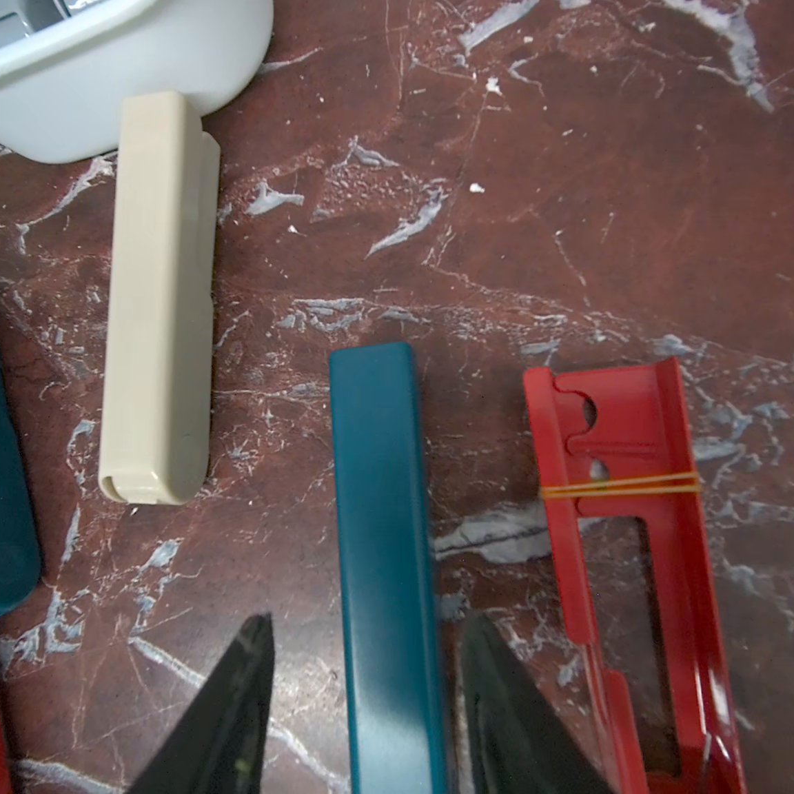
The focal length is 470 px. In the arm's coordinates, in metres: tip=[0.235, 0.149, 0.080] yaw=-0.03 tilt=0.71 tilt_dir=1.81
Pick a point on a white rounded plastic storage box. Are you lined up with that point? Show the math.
White rounded plastic storage box: pixel (180, 34)
Where the gripper would land if lowered vertically: (398, 598)
Gap right in the image ~ -0.072 m
Gap up in the image ~ 0.172 m
Image right, in the arm's axes = (cos(yaw), sin(yaw)) = (cos(-0.03), sin(-0.03)) = (1.000, -0.030)
Image up, in the arm's axes = (-sin(yaw), cos(yaw)) = (0.030, 1.000)
Move = gap right * image right + gap up * image up = -0.072 * (1.000, -0.030) + 0.172 * (0.030, 1.000) = (-0.067, 0.174) m
Target = tip + move = (0.235, 0.149) + (-0.067, 0.174) = (0.168, 0.323) m
Distance to move = sqrt((-0.067)**2 + 0.174**2) = 0.186 m
Lined up (within 0.02 m)? 0.186 >= 0.02, so no
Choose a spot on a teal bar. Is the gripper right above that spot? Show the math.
Teal bar: pixel (391, 640)
Where the gripper would land if lowered vertically: (398, 598)
Gap right in the image ~ -0.002 m
Gap up in the image ~ -0.010 m
Image right, in the arm's axes = (cos(yaw), sin(yaw)) = (cos(-0.03), sin(-0.03)) = (1.000, -0.030)
Image up, in the arm's axes = (-sin(yaw), cos(yaw)) = (0.030, 1.000)
Move = gap right * image right + gap up * image up = -0.002 * (1.000, -0.030) + (-0.010) * (0.030, 1.000) = (-0.002, -0.010) m
Target = tip + move = (0.235, 0.149) + (-0.002, -0.010) = (0.233, 0.139) m
Distance to move = sqrt((-0.002)**2 + (-0.010)**2) = 0.010 m
Lined up (within 0.02 m)? 0.010 < 0.02, so yes
